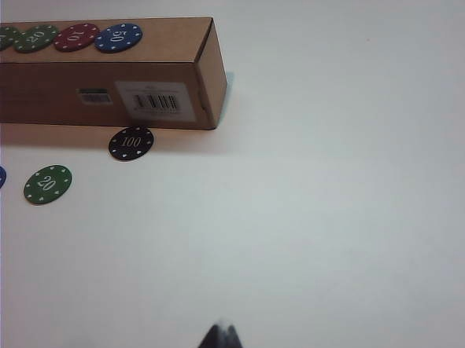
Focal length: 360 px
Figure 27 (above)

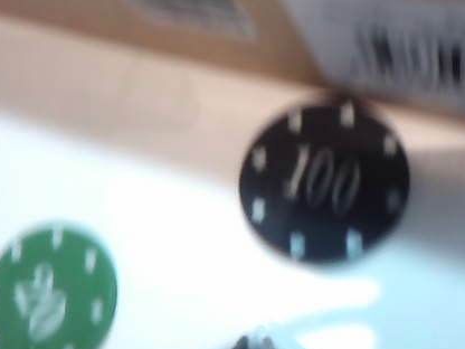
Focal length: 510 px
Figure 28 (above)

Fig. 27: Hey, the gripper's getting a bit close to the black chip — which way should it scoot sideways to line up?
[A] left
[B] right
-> A
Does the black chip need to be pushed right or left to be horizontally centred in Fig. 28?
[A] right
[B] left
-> B
